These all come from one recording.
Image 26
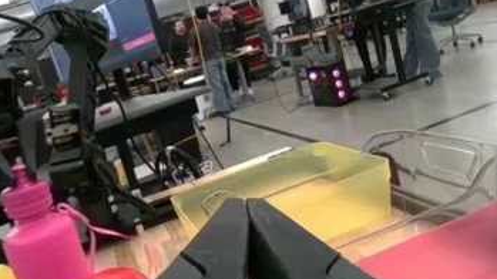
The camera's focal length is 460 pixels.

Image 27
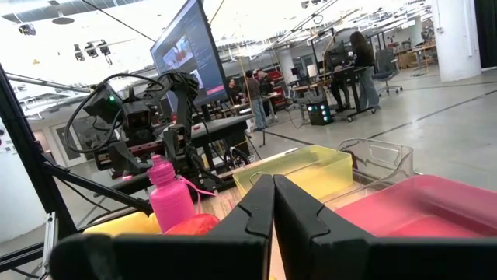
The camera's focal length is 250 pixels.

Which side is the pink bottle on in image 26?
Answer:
left
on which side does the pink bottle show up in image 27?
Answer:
left
